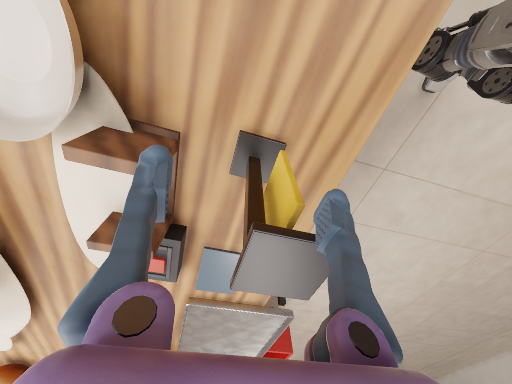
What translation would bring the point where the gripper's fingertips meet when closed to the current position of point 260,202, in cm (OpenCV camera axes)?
(0.9, 1.6, 9.5)

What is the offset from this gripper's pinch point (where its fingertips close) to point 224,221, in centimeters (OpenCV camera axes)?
(-6.4, 6.8, 29.2)

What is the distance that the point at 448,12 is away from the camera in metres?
0.928

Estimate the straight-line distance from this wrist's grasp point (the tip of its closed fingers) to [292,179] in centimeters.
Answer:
7.6

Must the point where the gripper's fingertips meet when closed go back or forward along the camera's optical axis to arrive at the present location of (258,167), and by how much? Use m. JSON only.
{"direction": "forward", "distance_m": 0.169}

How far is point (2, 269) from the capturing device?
464mm

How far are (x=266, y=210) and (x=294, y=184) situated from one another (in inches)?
3.11

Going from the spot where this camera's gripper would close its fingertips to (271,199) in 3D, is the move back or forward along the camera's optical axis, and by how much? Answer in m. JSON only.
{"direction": "forward", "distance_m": 0.113}

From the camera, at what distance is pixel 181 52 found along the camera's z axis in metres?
0.261

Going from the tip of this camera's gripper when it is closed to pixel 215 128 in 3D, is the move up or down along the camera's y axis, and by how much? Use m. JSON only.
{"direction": "up", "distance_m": 0.097}

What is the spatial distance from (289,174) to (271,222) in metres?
0.059

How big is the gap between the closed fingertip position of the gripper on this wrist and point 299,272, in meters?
0.090

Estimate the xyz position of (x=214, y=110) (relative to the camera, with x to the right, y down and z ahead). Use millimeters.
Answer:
(-63, -124, 302)

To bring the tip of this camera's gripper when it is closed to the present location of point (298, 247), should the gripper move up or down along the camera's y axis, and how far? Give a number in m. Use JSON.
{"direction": "down", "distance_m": 0.046}

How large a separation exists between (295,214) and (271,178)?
11.0cm

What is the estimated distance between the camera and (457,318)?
8.848ft

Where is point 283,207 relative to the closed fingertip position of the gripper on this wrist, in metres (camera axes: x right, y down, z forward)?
(0.031, 0.020, 0.062)

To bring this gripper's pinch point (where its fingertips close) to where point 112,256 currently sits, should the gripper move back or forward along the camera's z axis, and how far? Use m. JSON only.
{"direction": "back", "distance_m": 0.075}

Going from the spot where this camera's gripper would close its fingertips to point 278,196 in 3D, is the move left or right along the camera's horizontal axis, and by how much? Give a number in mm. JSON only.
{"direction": "right", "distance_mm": 29}

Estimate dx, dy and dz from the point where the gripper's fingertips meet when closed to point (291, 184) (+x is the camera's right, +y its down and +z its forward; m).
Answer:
(0.038, -0.003, 0.056)
